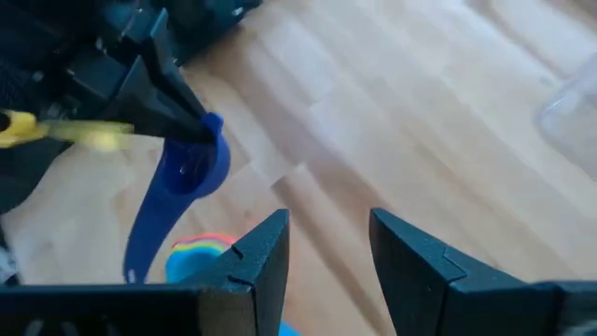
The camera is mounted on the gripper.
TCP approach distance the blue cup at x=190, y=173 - 87 millimetres
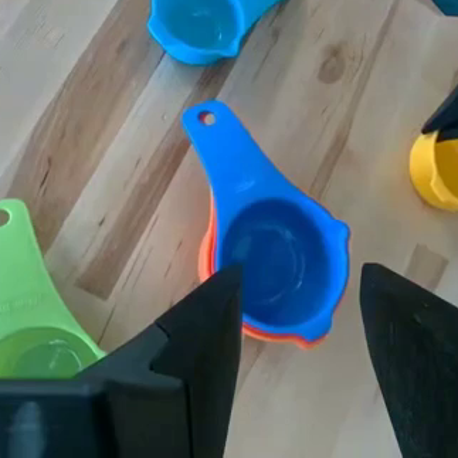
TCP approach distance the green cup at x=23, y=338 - 102 millimetres
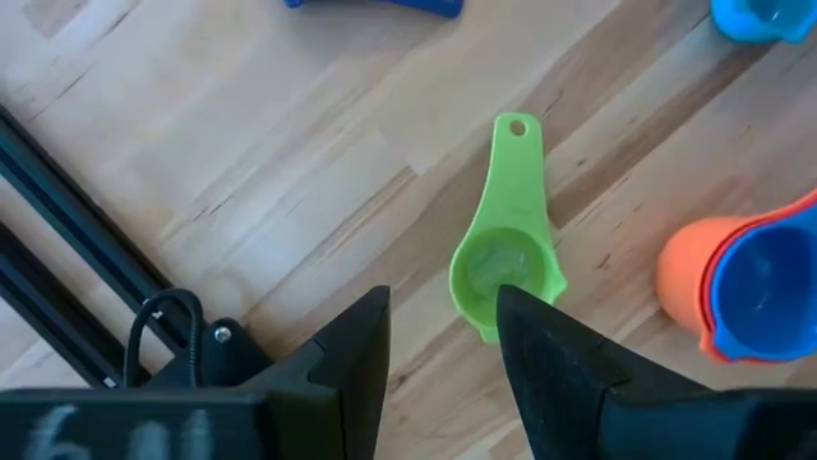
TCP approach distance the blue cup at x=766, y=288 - 125 millimetres
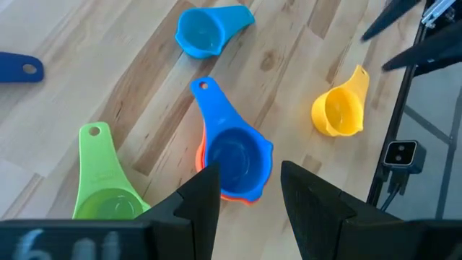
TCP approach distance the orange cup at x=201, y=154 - 129 millimetres
